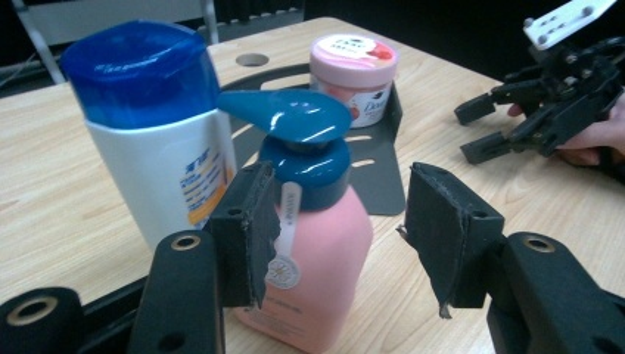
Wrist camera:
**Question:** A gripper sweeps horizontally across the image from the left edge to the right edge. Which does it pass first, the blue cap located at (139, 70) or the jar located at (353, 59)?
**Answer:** The blue cap.

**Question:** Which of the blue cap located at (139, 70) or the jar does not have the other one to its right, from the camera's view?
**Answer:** The jar.

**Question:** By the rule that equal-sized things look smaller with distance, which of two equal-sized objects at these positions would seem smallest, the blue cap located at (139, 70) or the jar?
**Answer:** The jar.

